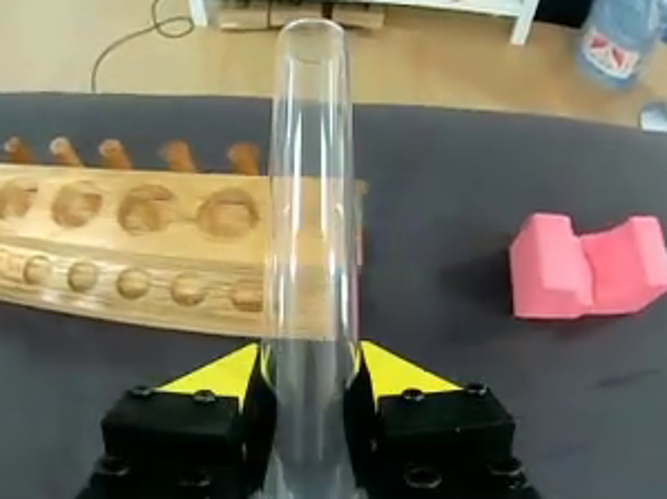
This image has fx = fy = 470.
Question: What's the range from the camera to the point at column 50, row 353?
Answer: 21.3 cm.

Question: Under 10 cm from the camera, the point at column 458, row 339?
Answer: No.

Question: Which is the more faraway one, the point at column 465, row 428 or the point at column 607, row 395?
Answer: The point at column 607, row 395.

Question: Tell me how far into the scene the point at column 476, row 270 sits, measured from the camera.
Answer: 24.6 cm.

Question: What's the distance to the point at column 659, row 339 from the camera position?
Answer: 22.5 cm.

Question: What's the camera's distance to the point at column 114, row 312?
Answer: 21.5 cm.

